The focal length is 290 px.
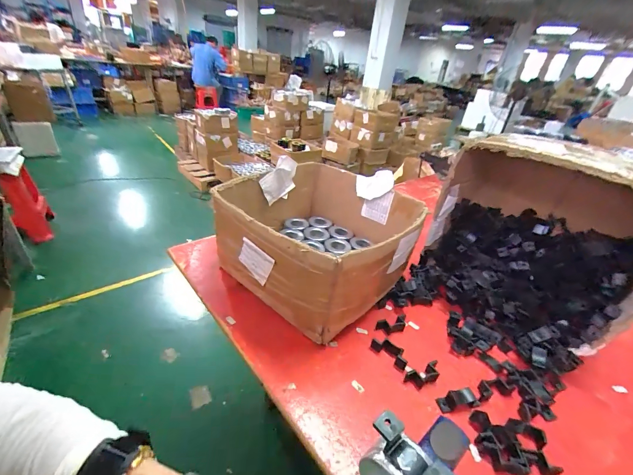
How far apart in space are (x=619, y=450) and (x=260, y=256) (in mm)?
570

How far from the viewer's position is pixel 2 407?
264 millimetres

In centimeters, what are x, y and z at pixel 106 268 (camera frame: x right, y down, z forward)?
(-163.3, 24.4, 229.2)

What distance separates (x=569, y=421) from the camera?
422 millimetres

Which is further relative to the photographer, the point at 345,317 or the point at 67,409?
the point at 345,317

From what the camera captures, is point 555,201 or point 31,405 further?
point 555,201

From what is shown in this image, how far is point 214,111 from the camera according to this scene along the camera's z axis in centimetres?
253.9

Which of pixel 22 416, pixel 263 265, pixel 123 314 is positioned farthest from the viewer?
pixel 123 314

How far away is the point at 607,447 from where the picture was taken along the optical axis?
0.400 meters

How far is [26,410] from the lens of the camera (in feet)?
0.889

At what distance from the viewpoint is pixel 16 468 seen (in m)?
0.246

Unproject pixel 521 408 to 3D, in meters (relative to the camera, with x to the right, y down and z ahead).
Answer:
(0.301, 0.251, 0.432)

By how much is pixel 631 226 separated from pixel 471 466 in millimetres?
522

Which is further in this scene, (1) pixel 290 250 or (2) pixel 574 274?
(2) pixel 574 274

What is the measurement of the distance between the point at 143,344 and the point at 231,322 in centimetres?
119.3

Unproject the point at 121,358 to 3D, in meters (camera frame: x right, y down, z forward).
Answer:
(-0.890, 0.553, 1.344)

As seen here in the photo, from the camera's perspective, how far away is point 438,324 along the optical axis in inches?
22.36

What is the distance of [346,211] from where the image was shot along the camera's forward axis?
2.437 ft

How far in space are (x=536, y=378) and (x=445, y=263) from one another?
10.24 inches

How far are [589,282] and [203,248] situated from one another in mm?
773

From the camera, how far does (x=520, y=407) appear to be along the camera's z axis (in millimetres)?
434

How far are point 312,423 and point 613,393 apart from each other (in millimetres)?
500

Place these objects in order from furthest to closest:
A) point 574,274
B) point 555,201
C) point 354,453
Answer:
point 555,201 → point 574,274 → point 354,453
